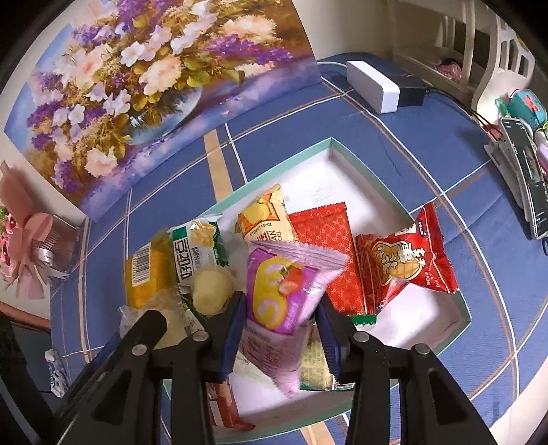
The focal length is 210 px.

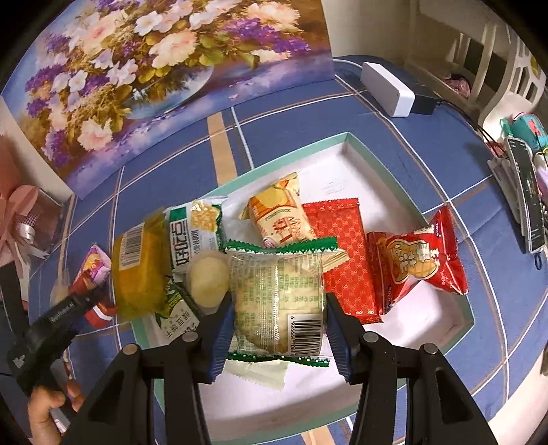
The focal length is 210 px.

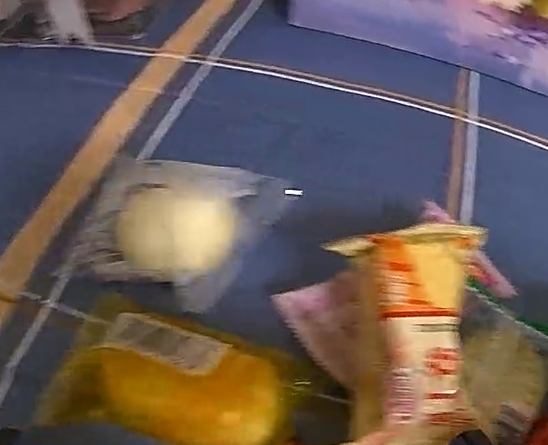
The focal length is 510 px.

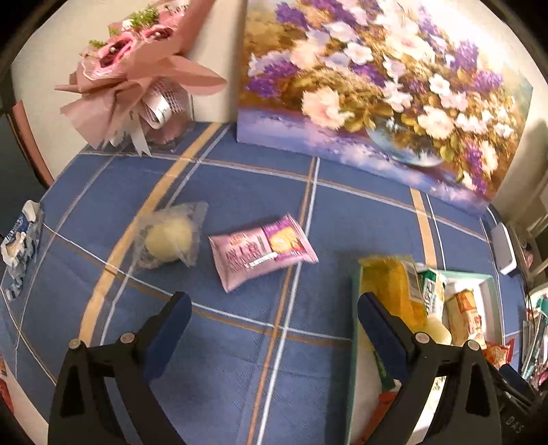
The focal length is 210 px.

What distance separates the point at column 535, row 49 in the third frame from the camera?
0.353m
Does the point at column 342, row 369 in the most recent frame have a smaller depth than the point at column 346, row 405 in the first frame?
no
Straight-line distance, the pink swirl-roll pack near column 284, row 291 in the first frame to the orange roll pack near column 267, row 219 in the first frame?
0.088m
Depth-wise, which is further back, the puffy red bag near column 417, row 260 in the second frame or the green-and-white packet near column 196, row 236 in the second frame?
the green-and-white packet
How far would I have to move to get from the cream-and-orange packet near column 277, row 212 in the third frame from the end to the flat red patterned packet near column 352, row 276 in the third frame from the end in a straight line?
0.080m
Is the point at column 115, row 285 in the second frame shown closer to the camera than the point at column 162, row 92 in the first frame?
yes
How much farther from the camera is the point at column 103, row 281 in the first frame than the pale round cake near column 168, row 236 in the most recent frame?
0.091m
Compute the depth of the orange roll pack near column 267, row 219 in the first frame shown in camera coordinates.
0.178m
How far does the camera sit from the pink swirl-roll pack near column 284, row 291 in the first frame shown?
0.103m
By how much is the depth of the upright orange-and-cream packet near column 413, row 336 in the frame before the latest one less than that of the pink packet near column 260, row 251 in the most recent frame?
0.043m
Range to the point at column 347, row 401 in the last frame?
0.158m
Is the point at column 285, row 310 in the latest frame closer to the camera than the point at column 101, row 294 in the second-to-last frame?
yes
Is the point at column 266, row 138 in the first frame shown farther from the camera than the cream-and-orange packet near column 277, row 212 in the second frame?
yes
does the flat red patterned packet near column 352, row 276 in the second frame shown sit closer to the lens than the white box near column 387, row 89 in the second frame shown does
yes
